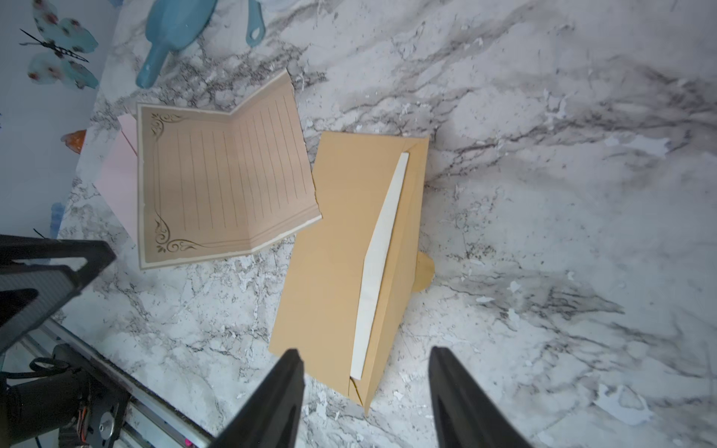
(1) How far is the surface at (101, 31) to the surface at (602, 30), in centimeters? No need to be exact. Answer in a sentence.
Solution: The distance separating the surface at (101, 31) and the surface at (602, 30) is roughly 86cm.
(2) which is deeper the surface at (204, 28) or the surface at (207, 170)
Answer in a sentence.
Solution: Given the surface at (204, 28) and the surface at (207, 170), the farther one from the lens is the surface at (204, 28).
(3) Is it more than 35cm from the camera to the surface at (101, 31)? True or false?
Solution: true
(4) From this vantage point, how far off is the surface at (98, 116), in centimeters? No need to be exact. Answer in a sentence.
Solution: The camera is separated from the surface at (98, 116) by 48cm.
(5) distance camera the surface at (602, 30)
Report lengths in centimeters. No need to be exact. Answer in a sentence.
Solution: The surface at (602, 30) has a depth from the camera of 18cm.
